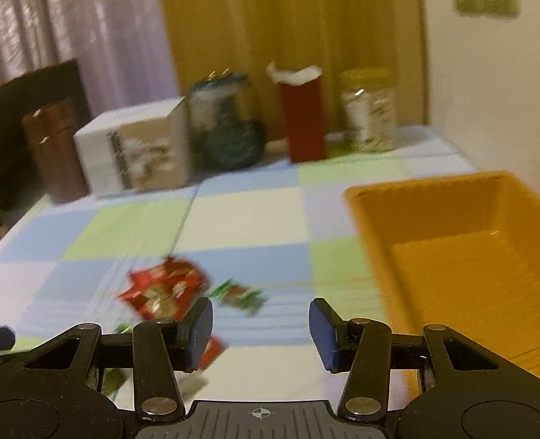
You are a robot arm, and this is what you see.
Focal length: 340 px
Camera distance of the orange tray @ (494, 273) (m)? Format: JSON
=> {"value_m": 0.30}
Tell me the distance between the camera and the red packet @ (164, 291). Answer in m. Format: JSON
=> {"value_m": 0.31}
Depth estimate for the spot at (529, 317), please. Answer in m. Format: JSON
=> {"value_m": 0.24}
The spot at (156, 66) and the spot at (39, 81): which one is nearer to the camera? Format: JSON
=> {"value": "spot at (39, 81)"}
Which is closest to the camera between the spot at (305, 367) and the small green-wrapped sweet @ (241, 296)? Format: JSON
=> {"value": "spot at (305, 367)"}
